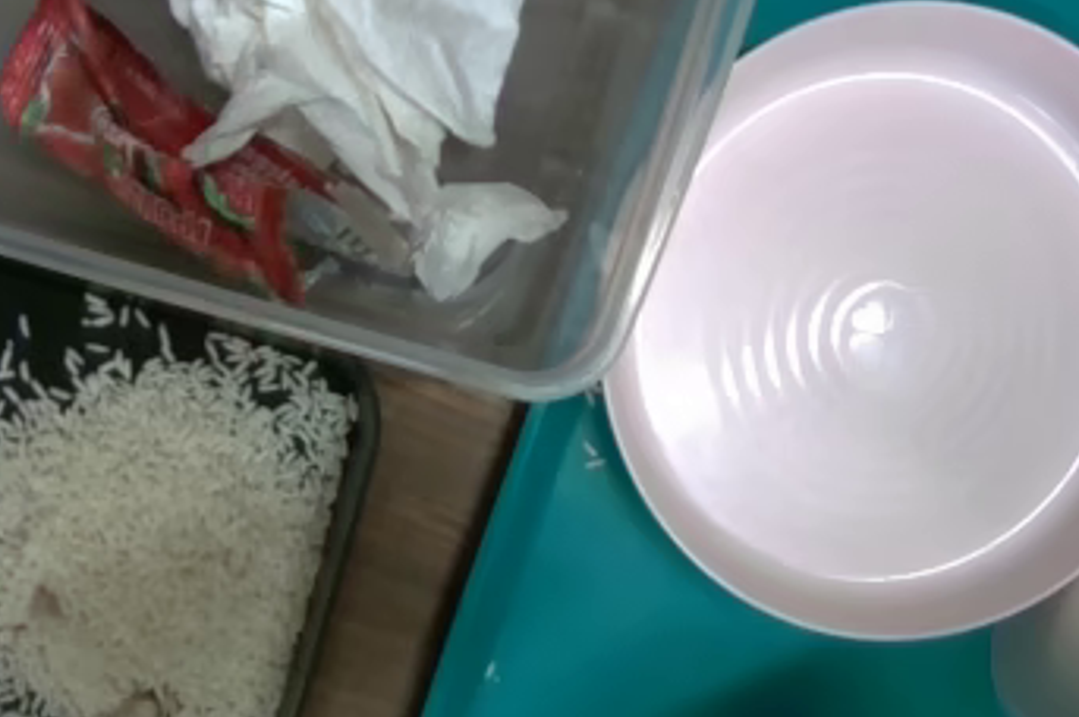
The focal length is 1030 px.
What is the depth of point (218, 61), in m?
0.265
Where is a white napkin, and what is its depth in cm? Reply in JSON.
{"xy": [357, 36], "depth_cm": 25.1}
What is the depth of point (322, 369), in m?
0.309
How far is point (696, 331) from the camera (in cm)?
31.0
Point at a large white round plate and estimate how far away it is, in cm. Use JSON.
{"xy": [907, 372], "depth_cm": 32.0}
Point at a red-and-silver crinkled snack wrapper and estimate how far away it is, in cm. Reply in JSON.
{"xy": [89, 102], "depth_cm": 24.8}
